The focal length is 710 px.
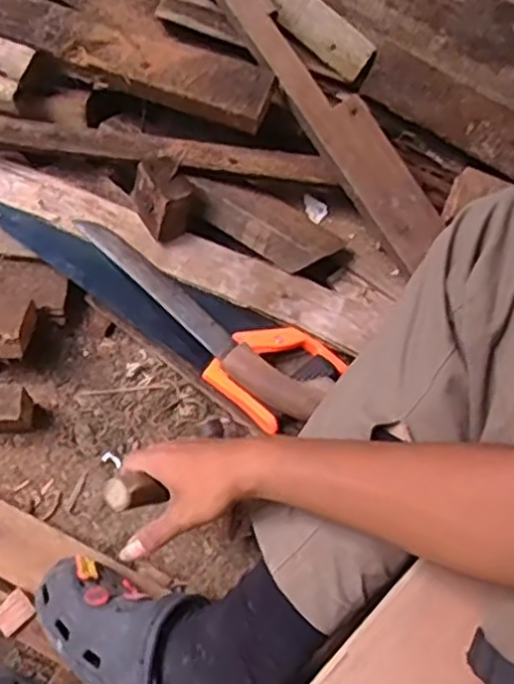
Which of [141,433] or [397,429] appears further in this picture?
[141,433]

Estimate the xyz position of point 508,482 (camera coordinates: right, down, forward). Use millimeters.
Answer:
(138, 77, 396)

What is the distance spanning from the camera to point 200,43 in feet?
2.606

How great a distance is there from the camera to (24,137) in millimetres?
781

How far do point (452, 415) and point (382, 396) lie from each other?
0.052 meters

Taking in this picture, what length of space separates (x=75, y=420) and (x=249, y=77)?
0.421 metres

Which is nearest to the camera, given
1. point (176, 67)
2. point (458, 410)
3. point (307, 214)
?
point (458, 410)

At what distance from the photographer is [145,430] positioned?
79.7 cm

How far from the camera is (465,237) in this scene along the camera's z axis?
516mm

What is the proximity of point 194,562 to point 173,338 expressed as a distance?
0.239 meters

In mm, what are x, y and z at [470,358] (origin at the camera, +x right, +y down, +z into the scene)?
(149, 11, 500)

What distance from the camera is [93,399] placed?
2.635ft

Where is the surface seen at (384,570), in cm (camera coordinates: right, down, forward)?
(9.4, 16.9, 53.2)

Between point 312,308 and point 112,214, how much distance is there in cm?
25.5

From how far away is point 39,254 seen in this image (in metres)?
0.781

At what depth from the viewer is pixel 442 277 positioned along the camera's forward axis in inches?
20.53

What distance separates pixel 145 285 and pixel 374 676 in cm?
46.1

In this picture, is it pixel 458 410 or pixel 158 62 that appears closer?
pixel 458 410

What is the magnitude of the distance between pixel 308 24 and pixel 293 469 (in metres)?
0.546

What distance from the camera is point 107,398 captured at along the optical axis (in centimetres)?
80.8

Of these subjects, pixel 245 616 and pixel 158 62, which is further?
pixel 158 62

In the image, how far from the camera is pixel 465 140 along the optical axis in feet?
2.608

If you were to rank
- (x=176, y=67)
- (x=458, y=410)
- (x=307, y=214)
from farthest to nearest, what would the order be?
(x=307, y=214) → (x=176, y=67) → (x=458, y=410)
